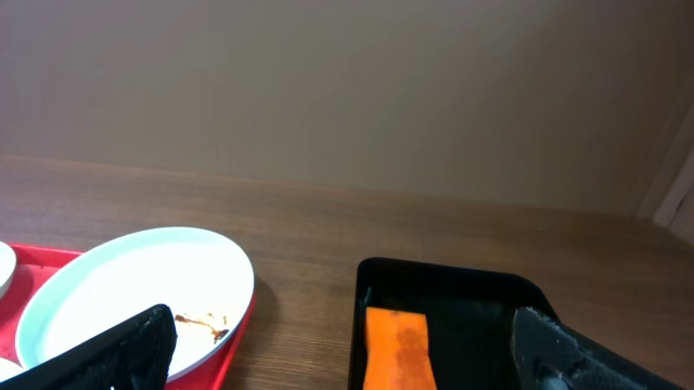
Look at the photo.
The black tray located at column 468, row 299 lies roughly 31 cm from the fingertips.
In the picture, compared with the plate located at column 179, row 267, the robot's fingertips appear lower.
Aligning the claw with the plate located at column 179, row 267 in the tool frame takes 17 cm left and 15 cm down.
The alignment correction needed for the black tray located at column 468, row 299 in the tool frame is 13 cm right and 18 cm down.
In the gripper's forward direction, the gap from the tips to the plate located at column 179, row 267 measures 23 cm.
